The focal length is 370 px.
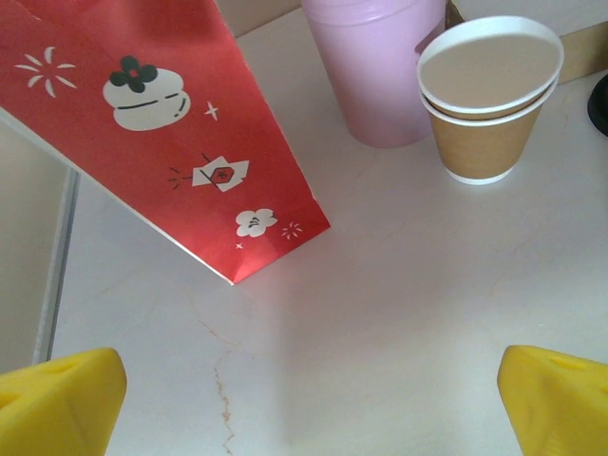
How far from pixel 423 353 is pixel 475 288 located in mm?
64

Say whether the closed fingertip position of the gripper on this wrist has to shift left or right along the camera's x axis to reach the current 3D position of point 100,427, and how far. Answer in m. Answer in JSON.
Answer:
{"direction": "left", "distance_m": 0.049}

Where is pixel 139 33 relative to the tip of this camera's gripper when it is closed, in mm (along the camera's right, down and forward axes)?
(-75, -121, 72)

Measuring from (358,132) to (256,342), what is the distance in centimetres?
22.2

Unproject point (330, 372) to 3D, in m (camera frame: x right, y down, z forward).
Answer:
(0.020, 0.112, 0.288)

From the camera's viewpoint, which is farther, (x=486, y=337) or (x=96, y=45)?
(x=486, y=337)

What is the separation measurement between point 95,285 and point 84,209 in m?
0.127

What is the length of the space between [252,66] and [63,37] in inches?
15.07

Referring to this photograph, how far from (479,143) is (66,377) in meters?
0.270

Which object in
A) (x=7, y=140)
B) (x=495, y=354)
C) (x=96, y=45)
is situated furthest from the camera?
(x=7, y=140)

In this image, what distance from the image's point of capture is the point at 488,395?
247mm

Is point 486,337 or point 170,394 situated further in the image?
point 170,394

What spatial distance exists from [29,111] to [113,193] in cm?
6.2

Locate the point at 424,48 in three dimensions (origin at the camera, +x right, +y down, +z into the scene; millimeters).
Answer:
(92, -137, 284)

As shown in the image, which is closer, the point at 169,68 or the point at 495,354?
the point at 169,68

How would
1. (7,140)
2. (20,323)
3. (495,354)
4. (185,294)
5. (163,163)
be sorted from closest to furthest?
(163,163), (495,354), (185,294), (20,323), (7,140)

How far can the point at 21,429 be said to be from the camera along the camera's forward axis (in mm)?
64

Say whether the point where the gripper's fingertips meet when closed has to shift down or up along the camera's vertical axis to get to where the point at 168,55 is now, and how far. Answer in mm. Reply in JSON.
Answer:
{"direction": "up", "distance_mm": 117}

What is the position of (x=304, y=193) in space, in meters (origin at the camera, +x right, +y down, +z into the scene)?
(0.000, -0.027, 0.297)

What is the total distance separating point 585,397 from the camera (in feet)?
0.219

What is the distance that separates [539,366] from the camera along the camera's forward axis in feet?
0.260

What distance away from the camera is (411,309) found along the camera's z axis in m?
0.290

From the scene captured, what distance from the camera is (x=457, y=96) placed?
24.2cm

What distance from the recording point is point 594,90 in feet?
1.034

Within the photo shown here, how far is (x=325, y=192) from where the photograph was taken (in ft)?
1.215

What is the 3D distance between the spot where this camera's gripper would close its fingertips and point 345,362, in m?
0.208

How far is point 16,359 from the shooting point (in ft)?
1.424
